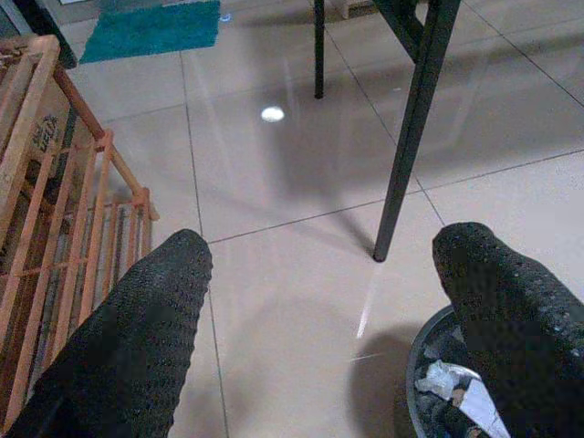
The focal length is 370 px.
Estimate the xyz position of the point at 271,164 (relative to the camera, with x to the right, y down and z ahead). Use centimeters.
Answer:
(-6.0, -14.3, 101.3)

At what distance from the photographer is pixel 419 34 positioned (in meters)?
0.448

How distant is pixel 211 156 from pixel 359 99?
0.480 meters

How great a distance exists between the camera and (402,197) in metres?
0.651

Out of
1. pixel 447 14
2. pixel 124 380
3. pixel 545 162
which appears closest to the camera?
pixel 124 380

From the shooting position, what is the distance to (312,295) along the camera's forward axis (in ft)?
2.653

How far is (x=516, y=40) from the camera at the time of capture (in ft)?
4.054

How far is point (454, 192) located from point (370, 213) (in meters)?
0.223

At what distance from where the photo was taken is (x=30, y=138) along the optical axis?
0.475 metres

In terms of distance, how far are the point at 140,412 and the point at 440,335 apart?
0.616m

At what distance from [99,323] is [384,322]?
0.761 m

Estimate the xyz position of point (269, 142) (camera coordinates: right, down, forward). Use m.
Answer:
(-0.068, -0.212, 1.058)

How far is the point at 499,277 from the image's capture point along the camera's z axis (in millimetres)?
73

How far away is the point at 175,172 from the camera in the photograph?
1019mm

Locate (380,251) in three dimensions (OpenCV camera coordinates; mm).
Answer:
(188, 74, 803)

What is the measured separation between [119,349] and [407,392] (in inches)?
18.29

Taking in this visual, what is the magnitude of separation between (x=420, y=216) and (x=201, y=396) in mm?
625

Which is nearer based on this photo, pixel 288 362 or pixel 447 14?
pixel 447 14

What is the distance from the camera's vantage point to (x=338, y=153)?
40.21 inches

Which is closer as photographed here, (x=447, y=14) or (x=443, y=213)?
(x=447, y=14)

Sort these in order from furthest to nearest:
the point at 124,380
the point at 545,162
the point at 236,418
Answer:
the point at 545,162, the point at 236,418, the point at 124,380

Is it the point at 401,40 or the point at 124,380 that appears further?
the point at 401,40

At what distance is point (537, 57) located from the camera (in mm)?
1181
